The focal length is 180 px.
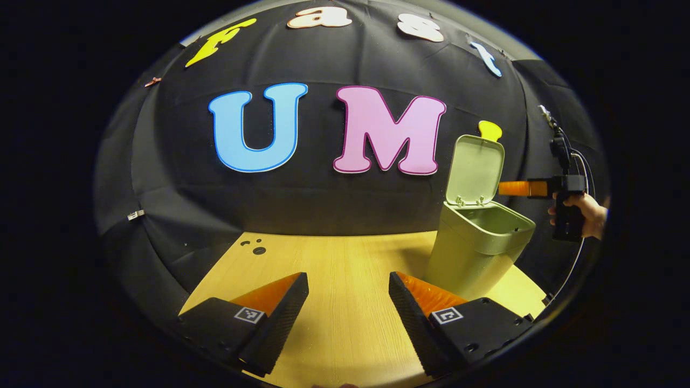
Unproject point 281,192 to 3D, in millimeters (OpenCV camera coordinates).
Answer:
(-216, -27, 545)

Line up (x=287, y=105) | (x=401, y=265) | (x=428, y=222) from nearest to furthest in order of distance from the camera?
(x=287, y=105), (x=401, y=265), (x=428, y=222)

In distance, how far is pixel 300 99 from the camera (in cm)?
40.1

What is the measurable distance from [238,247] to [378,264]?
0.53 m

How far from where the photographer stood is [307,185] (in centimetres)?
54.1

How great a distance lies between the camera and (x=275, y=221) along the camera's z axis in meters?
0.61

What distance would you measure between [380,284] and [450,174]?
38.3 cm

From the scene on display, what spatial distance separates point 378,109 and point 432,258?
1.641ft

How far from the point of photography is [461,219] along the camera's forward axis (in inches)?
11.49

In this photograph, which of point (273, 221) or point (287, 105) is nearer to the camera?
point (287, 105)

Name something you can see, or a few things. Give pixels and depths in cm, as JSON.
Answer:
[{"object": "table", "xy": [345, 324], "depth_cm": 29.8}]

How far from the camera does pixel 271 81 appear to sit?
355mm

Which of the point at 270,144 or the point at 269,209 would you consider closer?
the point at 270,144

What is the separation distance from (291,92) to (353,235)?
607mm

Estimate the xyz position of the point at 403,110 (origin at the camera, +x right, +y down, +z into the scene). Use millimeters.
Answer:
(172, -304, 440)

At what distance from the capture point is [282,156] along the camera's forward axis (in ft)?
1.55

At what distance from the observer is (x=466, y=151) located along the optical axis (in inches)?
13.22

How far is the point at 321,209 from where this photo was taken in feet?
1.96
